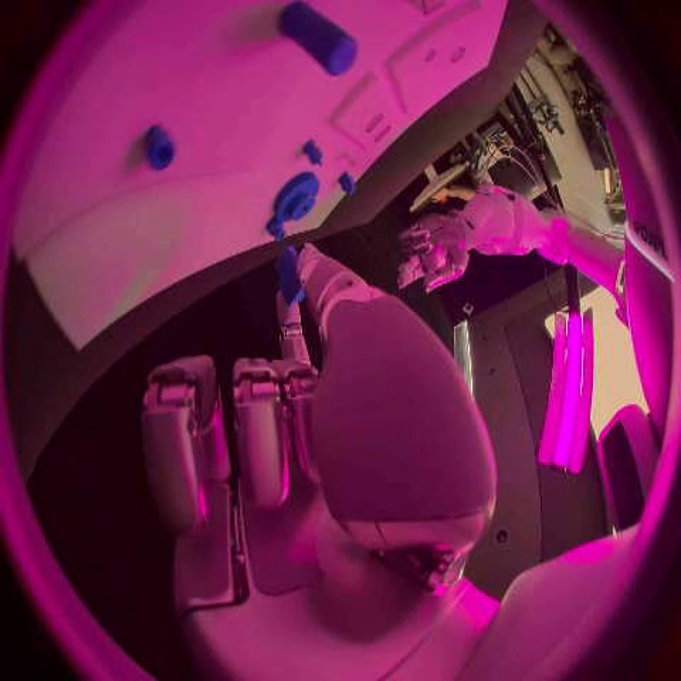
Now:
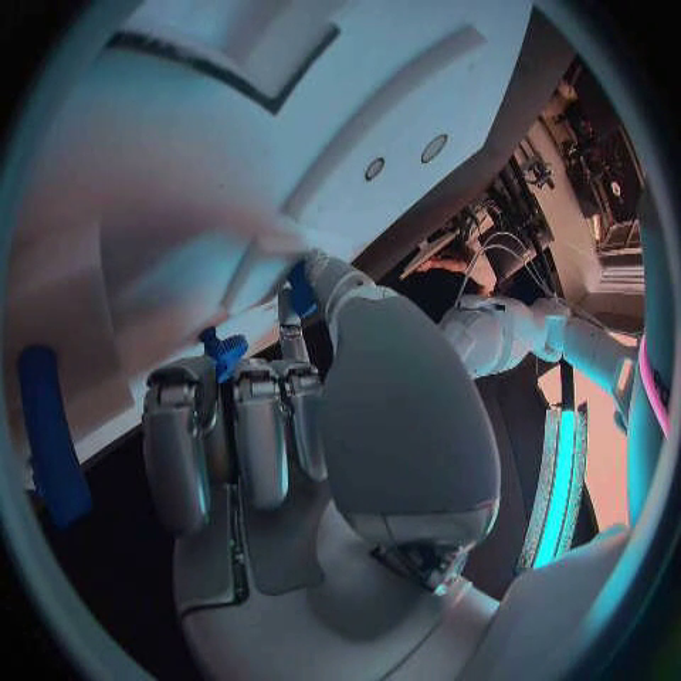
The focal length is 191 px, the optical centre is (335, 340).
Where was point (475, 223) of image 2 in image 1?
[485, 154]
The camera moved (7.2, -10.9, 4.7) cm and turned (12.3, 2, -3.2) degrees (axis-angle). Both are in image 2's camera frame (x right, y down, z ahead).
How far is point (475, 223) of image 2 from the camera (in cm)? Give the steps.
In image 1: (485, 154)
Lens distortion: too large to triangulate
Depth: about 99.7 cm
